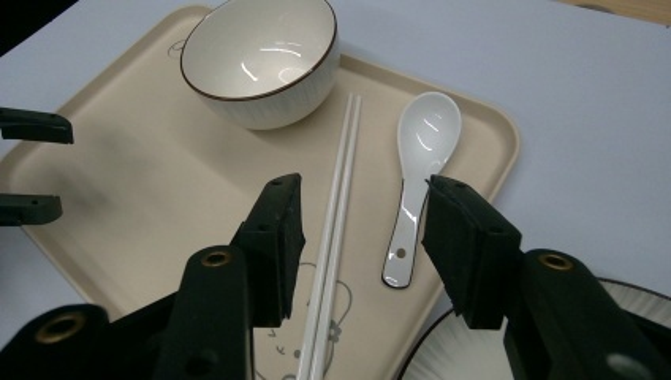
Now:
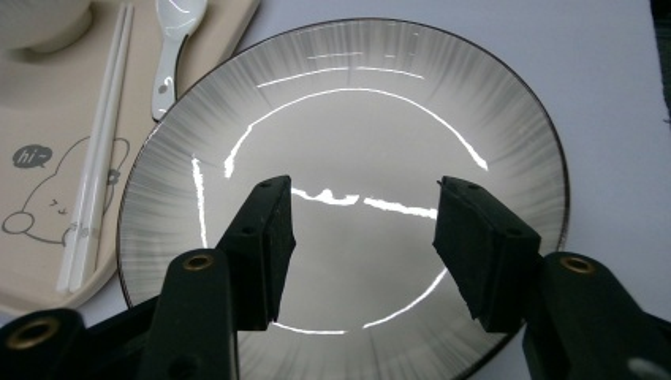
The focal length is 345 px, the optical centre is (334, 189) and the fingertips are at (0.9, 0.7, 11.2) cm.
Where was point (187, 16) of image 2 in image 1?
[430, 155]
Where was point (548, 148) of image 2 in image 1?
out of view
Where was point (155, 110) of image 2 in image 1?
[389, 275]
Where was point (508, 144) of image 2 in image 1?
out of view
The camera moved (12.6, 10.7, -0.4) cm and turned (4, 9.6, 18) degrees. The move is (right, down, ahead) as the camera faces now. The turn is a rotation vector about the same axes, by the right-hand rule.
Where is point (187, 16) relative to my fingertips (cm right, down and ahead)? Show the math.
Same point in image 1: (430, 155)
Lens distortion: small
With the camera's turn undone = (430, 155) rotated by (-4, -9.6, -18) degrees = (360, 161)
Disparity in x = 360 - 187 = 173 px
Pixels from centre = 360 - 334 = 26 px
Depth = (focal length * move right - pixels from centre * move ahead) / disparity = (345 * 12.6 - 26 * (-0.4)) / 173 = (4347 - (-10.4)) / 173 = 4357.4 / 173 = 25.2 cm
Right of the camera: about -10.9 cm
Down from the camera: about -12.8 cm
From the fingertips = (right, down, depth) - fingertips = (-10.9, -12.8, 25.2) - (0.9, 0.7, 11.2) = (-11.8, -13.5, 14.0) cm
Would the fingertips close on that exact spot? no
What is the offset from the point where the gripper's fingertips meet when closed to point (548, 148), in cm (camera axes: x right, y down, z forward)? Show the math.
Same point in image 1: out of view, so can't triangulate
Depth by eye: about 12.6 cm
Right of the camera = (x - centre x) * depth / focal length = (548 - 334) * 12.6 / 345 = 7.8 cm
Down from the camera = (y - centre y) * depth / focal length = (148 - 189) * 12.6 / 345 = -1.5 cm
From the fingertips = (right, down, depth) - fingertips = (7.8, -1.5, 12.6) - (0.9, 0.7, 11.2) = (6.9, -2.2, 1.4) cm
Would the fingertips close on that exact spot? no
